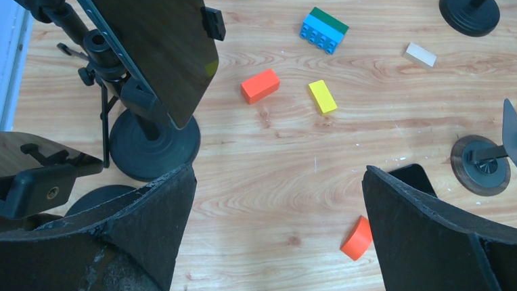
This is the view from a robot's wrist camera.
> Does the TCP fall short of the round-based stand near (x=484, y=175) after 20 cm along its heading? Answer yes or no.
No
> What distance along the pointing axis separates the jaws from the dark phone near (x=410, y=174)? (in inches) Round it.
It's 5 in.
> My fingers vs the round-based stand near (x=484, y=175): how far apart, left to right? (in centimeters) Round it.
Estimate: 30 cm right.
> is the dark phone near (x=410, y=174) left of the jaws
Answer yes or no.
No
